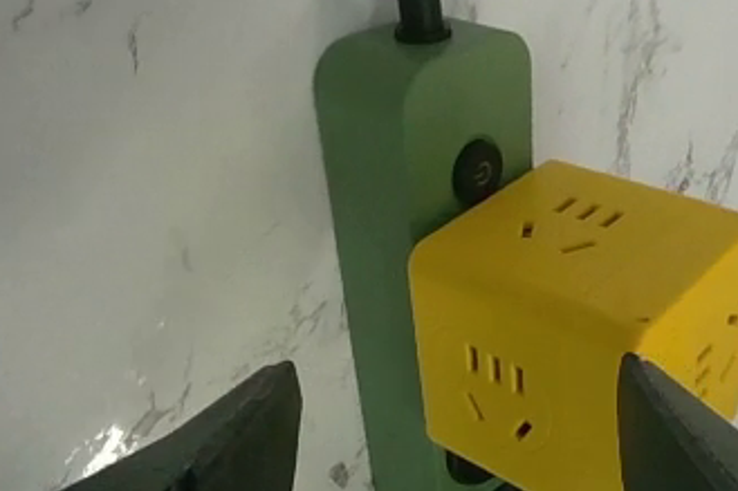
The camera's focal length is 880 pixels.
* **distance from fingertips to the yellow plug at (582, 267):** 0.049 metres
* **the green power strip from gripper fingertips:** 0.067 metres
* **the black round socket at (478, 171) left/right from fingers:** right 0.005 metres
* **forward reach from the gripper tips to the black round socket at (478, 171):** 0.071 metres
